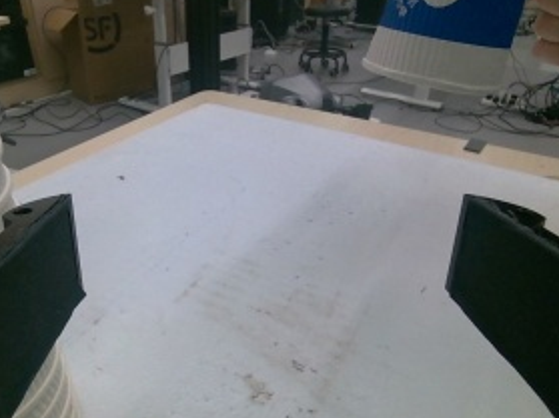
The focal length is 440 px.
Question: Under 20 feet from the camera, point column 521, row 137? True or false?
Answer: true

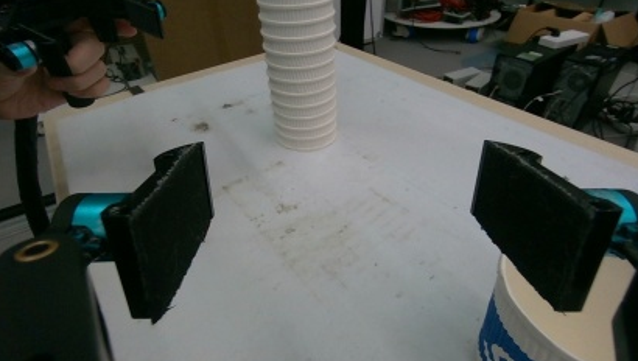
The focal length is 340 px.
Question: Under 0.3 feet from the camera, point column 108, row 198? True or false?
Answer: true

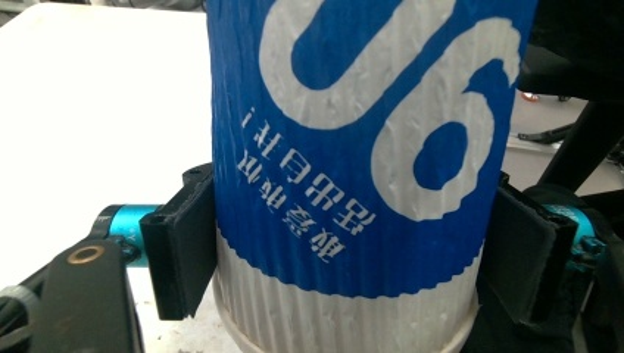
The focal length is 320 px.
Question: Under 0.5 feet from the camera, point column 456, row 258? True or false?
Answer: true

